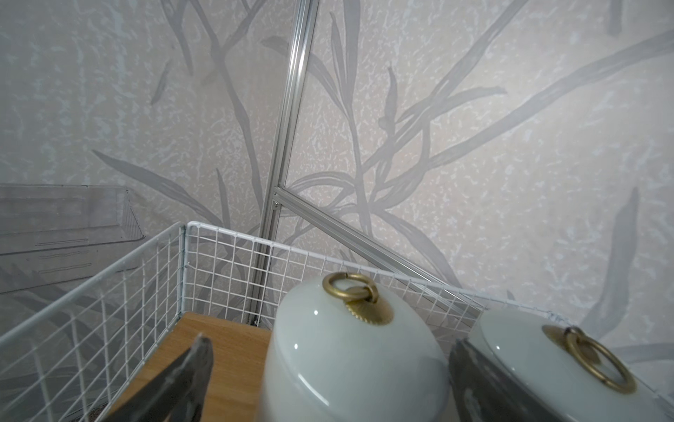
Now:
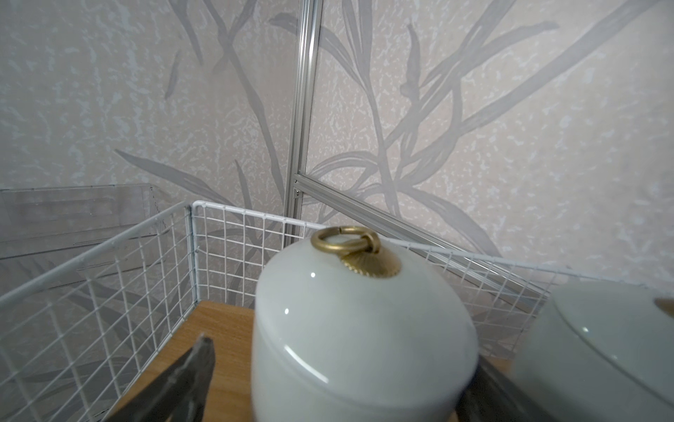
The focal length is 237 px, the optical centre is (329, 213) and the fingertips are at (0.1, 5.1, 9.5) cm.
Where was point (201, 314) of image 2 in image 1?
[186, 326]
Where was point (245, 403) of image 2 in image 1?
[230, 407]
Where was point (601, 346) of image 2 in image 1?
[506, 361]
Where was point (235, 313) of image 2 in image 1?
[218, 325]
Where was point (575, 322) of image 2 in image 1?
[492, 342]
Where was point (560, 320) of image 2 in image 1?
[483, 340]
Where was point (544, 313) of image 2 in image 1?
[473, 332]
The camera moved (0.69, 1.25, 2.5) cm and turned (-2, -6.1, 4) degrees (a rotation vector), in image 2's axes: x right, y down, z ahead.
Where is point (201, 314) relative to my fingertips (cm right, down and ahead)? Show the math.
Match in image 1: (186, 326)
Lens distortion: small
With the camera's turn undone = (186, 326) rotated by (2, 6.1, -4) degrees = (228, 318)
Parallax in x = 228 - 201 = 27 px
Pixels from centre = 228 - 329 = -101 px
Depth = (focal length * move right - pixels from centre * move ahead) / parallax = (237 * 0.69 - (-101) * 2.5) / 27 = (163.53 - (-252.5)) / 27 = 416.03 / 27 = 15.4 cm
Right of the camera ~ -8.3 cm
Down from the camera ~ 6.2 cm
Offset = (right, down, depth) - fingertips = (-8.3, 6.2, 15.4) - (0.1, 5.1, 9.5) = (-8.4, 1.1, 5.9) cm
Would the fingertips close on that exact spot? no
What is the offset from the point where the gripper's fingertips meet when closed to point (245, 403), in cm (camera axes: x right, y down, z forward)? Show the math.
Match in image 1: (230, 407)
Lens distortion: small
With the camera's turn undone = (230, 407) rotated by (2, 6.1, -4) degrees = (273, 392)
Parallax in x = 273 - 245 = 28 px
Pixels from centre = 273 - 329 = -56 px
Depth = (focal length * move right - pixels from centre * move ahead) / parallax = (237 * 0.69 - (-56) * 2.5) / 28 = (163.53 - (-140)) / 28 = 303.53 / 28 = 10.8 cm
Right of the camera ~ -3.8 cm
Down from the camera ~ 8.1 cm
Offset = (right, down, depth) - fingertips = (-3.8, 8.1, 10.8) - (0.1, 5.1, 9.5) = (-3.9, 3.0, 1.3) cm
Would the fingertips close on that exact spot? no
